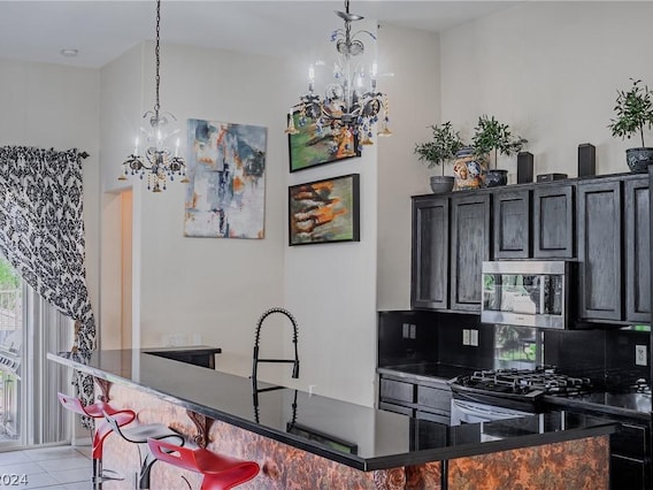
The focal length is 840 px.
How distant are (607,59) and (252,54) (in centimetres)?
297

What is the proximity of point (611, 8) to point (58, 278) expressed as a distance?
4724mm

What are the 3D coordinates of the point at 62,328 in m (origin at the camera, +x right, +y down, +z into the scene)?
(-2.26, 0.71, 7.15)

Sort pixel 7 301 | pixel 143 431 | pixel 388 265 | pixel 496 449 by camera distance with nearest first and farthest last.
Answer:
pixel 496 449, pixel 143 431, pixel 388 265, pixel 7 301

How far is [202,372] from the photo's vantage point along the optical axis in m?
4.56

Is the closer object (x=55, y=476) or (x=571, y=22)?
(x=571, y=22)

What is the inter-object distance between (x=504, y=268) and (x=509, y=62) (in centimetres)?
144

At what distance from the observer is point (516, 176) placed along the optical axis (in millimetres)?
5441

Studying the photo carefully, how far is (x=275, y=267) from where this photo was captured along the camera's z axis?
6956 mm

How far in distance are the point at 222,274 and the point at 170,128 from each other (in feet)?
4.01

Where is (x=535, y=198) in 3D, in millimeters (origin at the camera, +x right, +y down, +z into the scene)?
(1249, -279, 5019)

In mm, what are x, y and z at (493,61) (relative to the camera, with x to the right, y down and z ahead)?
(1137, -1247, 5698)

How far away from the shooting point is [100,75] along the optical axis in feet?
24.1

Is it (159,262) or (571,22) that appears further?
(159,262)

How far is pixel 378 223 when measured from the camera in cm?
582

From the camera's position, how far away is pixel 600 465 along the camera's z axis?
3.21 m

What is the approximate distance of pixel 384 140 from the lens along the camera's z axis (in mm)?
5841

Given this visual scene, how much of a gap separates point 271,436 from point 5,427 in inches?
189

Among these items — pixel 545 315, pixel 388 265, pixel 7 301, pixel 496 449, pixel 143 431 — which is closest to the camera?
pixel 496 449

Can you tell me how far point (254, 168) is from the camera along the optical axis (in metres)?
6.78

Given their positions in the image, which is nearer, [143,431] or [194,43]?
[143,431]

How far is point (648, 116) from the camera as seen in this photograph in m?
4.52

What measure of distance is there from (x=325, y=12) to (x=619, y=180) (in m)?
2.28
